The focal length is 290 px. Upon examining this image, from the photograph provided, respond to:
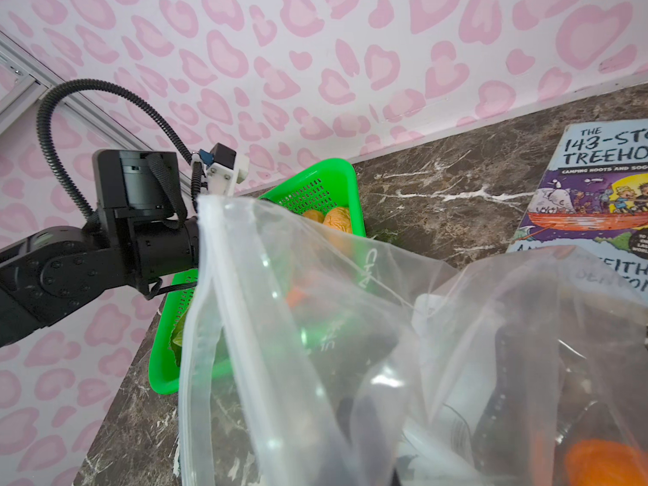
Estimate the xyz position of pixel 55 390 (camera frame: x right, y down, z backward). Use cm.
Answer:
(-54.3, 28.4, -64.9)

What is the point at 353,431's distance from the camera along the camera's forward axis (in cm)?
7.5

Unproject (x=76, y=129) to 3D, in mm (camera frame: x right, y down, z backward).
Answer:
(-548, -238, -716)

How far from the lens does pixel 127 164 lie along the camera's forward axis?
29.5 centimetres

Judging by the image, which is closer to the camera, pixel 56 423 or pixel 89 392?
pixel 56 423

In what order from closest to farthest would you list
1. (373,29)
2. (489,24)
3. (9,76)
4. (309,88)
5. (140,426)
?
(489,24) < (373,29) < (309,88) < (140,426) < (9,76)

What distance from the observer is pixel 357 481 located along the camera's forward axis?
8.0cm

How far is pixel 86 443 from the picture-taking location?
2.205 feet

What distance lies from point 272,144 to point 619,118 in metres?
0.581

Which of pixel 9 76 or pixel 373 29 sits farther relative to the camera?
pixel 9 76

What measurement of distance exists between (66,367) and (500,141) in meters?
0.921

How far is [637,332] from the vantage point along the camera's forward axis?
21.2 centimetres

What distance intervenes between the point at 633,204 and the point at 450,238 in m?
0.179

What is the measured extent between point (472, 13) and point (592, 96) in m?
0.188

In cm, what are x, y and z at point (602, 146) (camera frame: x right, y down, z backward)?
(30.8, -10.0, -29.0)

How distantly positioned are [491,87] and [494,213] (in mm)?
201

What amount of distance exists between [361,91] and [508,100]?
0.233 m

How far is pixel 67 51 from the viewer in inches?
24.29

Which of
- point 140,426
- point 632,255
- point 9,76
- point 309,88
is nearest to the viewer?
point 632,255

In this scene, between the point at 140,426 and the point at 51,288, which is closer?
the point at 51,288

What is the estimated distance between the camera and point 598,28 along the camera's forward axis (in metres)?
0.326

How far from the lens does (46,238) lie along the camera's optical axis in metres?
0.281

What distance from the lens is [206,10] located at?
1.543 feet
